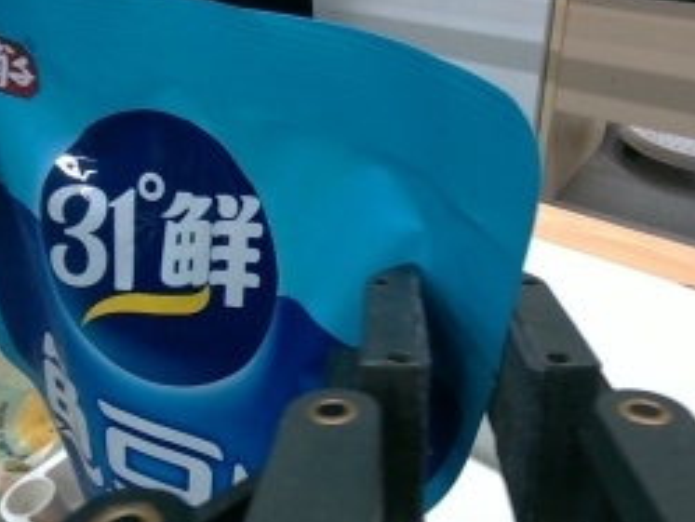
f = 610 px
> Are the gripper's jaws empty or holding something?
Holding something
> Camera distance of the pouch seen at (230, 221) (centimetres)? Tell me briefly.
The pouch seen at (230, 221) sits about 14.3 cm away.
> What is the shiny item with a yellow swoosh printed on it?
A blue plastic food pouch
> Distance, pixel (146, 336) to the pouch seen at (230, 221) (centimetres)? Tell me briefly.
Around 4.1 cm, point to point.
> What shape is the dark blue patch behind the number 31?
Oval
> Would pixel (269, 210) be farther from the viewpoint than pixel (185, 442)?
nope
